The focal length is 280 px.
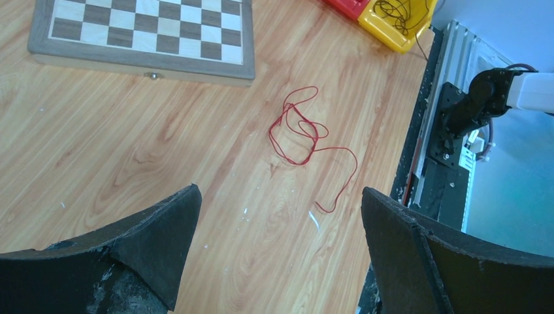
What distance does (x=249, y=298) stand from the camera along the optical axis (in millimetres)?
368

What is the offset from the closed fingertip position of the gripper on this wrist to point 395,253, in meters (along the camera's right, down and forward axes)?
(0.044, 0.018, -0.044)

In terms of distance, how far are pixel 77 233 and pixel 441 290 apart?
38.2cm

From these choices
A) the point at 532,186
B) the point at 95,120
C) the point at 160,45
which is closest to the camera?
the point at 95,120

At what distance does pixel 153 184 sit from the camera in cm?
37.0

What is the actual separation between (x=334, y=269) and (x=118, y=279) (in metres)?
0.39

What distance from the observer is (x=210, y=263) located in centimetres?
36.4

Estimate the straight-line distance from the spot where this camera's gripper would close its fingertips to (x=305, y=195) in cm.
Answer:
29.2

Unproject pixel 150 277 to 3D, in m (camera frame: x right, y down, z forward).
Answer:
(-0.043, 0.039, 0.092)

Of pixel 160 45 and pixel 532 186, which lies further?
pixel 532 186

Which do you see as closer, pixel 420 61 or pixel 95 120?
pixel 95 120

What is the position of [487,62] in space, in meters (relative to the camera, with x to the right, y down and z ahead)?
(0.513, -0.242, 0.697)

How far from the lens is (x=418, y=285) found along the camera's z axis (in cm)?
8.8

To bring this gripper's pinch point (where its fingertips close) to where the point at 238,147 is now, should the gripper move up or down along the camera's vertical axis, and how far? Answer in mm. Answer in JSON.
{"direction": "up", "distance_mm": 35}

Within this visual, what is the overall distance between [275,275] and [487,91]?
45.1 cm

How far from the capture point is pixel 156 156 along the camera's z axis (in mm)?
381

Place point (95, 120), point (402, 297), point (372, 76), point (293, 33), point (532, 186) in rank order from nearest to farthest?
point (402, 297)
point (95, 120)
point (293, 33)
point (372, 76)
point (532, 186)

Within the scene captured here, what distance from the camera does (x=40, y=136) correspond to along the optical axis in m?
0.34

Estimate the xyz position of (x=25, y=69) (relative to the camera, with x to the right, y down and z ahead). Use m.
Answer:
(-0.329, -0.116, 0.358)

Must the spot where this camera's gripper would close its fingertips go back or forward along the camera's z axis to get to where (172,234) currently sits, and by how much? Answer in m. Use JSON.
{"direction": "back", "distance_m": 0.039}

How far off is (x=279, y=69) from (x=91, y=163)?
0.32 meters

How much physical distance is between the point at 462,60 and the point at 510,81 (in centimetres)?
25.4

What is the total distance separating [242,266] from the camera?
0.38m

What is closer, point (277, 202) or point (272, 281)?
point (272, 281)

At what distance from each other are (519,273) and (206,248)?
14.20 inches

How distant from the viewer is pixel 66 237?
0.32 m

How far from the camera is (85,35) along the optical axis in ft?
1.22
